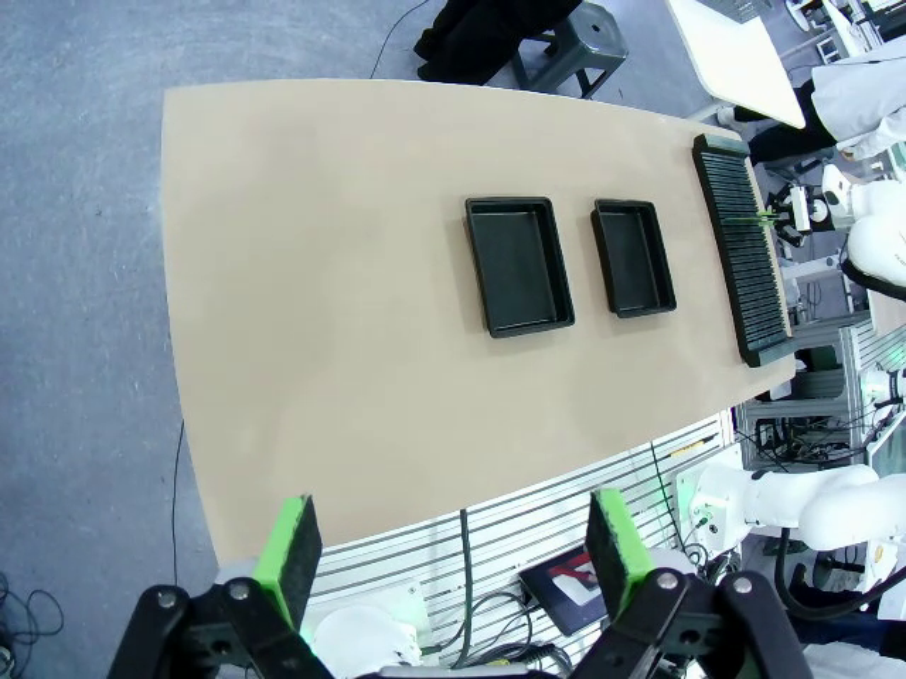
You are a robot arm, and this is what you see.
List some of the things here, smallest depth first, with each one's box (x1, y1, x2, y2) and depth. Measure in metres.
1. black rectangular tray: [466, 198, 575, 338], 0.710 m
2. black rectangular tray: [592, 199, 677, 318], 0.807 m
3. black ridged rack: [692, 134, 794, 366], 0.924 m
4. white table: [667, 0, 804, 129], 1.095 m
5. gray plastic stool: [512, 1, 629, 99], 1.499 m

